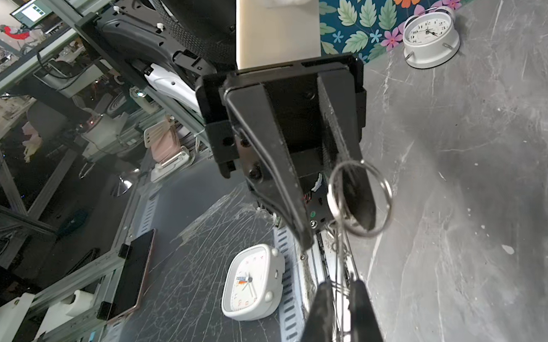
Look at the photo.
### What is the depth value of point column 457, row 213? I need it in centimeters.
about 35.1 cm

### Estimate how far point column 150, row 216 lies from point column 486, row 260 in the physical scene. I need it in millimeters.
about 738 mm

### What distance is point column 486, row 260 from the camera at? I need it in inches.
about 12.1 in

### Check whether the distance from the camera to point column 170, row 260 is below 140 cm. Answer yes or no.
yes

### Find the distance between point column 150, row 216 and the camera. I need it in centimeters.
about 80.7 cm

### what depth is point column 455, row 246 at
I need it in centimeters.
about 33.7 cm

